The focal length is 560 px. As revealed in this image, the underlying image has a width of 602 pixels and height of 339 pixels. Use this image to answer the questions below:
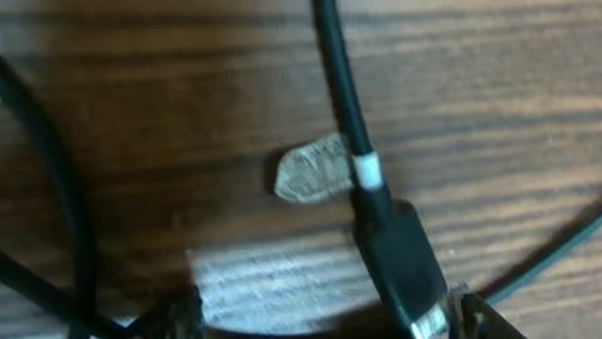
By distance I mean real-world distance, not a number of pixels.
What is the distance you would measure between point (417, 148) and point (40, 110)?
6.4 centimetres

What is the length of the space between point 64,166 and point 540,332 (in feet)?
0.35

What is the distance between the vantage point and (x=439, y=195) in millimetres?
109

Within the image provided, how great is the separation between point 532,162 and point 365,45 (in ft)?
0.14

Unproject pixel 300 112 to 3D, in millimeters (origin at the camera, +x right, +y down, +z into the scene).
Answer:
(0, -10, 97)

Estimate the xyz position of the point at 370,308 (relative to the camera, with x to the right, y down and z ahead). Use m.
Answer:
(0.014, 0.028, 0.114)

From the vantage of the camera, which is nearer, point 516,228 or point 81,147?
point 81,147

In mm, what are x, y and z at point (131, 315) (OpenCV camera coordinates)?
(-30, 26, 103)

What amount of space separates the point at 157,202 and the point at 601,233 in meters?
0.09

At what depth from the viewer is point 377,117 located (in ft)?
0.33

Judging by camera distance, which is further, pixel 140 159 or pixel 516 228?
pixel 516 228

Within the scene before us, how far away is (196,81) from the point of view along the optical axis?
0.300 ft

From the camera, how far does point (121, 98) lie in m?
0.09

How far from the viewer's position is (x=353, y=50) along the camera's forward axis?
95 millimetres

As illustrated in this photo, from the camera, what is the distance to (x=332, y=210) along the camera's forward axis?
10.5 centimetres

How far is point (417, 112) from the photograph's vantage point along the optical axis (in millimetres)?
102

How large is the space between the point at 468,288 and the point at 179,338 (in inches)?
2.48

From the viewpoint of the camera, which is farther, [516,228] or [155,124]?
[516,228]

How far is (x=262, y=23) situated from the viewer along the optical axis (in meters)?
0.09

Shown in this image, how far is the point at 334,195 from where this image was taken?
0.10m
